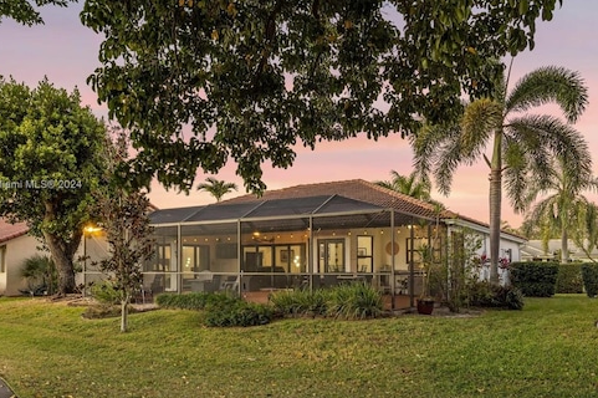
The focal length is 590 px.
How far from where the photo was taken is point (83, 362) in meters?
11.6

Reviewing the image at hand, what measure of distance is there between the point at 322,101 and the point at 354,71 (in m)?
0.64

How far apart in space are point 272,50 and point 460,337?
7339 millimetres

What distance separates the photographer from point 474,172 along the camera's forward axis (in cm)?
2111

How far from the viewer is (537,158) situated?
65.9ft

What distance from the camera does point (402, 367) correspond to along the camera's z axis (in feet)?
33.6

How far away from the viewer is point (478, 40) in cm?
647

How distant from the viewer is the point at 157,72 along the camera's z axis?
6.70 metres

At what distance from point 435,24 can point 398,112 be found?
2.47m

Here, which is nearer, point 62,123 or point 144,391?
point 144,391

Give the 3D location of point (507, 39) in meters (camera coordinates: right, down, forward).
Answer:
(1.97, -1.51, 5.48)

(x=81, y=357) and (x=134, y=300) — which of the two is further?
(x=134, y=300)

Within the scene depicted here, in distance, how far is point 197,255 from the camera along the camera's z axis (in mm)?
24450

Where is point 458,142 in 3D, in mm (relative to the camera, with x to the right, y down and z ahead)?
(5690, -2024, 20918)

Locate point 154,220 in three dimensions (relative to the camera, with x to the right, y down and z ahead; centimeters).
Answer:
(-541, 81, 2249)

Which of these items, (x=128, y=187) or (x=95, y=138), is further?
(x=95, y=138)

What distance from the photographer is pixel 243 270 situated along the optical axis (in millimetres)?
20177

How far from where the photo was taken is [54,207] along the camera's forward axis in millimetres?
24557

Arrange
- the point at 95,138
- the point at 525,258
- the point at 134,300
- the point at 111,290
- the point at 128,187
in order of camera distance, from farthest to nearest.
the point at 525,258 → the point at 95,138 → the point at 134,300 → the point at 111,290 → the point at 128,187

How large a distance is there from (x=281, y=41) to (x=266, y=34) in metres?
0.77

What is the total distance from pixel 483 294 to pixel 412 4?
12470mm

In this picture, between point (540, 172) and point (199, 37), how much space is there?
644 inches

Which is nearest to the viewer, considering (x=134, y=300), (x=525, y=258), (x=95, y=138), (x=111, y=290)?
(x=111, y=290)
